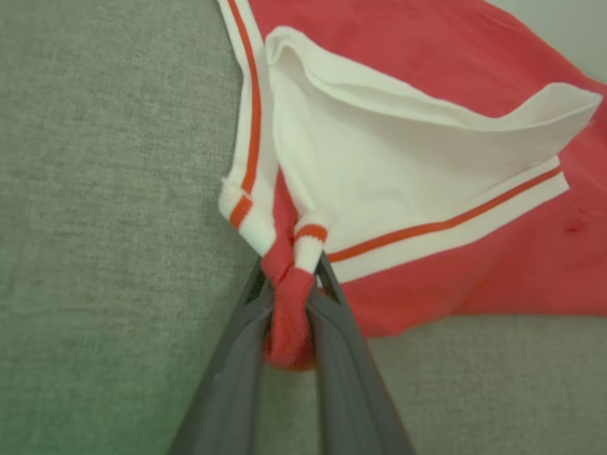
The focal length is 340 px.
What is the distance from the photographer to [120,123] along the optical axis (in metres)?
0.098

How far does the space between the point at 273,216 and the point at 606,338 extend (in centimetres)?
18.1

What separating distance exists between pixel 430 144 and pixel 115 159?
0.113m

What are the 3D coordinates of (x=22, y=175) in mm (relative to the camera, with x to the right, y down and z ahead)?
(-74, -14, 81)

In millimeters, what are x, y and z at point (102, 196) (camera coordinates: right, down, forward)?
(-55, -9, 88)

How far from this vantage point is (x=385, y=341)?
0.111 meters

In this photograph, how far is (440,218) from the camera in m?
0.130

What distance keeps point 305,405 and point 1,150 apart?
10.7 centimetres

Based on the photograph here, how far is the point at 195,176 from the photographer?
0.102 meters

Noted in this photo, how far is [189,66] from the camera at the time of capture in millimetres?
118

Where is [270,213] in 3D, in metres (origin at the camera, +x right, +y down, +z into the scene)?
(-0.010, -0.004, 0.096)

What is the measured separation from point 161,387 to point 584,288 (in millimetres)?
190

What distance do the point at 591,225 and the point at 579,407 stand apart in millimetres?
89

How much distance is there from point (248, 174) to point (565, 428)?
155mm

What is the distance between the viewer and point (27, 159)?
3.28 inches

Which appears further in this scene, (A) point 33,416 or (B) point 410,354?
(B) point 410,354

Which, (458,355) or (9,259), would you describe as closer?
(9,259)

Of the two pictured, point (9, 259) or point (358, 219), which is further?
point (358, 219)

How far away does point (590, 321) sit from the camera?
0.165 m

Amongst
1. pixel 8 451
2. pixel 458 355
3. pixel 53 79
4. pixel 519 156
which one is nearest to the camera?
pixel 8 451

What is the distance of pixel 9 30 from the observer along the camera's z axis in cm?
9.4

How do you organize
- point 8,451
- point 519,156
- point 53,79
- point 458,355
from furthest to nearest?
point 519,156
point 458,355
point 53,79
point 8,451

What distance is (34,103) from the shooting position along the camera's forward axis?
89mm
